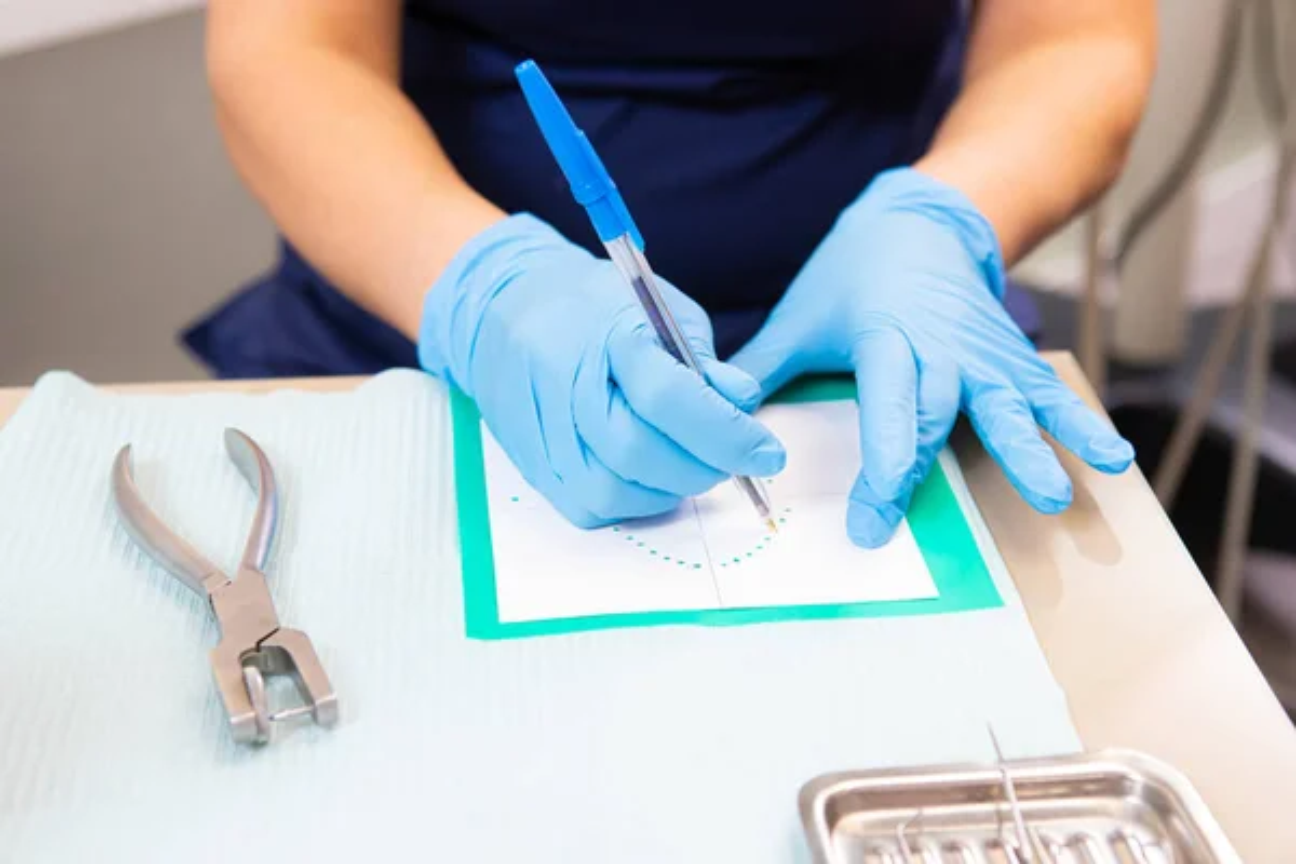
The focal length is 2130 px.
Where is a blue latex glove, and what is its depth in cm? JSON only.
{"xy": [923, 351], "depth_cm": 67.4}
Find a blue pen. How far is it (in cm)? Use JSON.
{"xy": [614, 230], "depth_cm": 60.3}
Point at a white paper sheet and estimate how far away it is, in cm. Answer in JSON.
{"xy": [703, 541], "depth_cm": 63.5}
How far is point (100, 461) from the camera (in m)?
0.66
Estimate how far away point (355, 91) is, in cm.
77.6
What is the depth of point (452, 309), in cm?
68.7
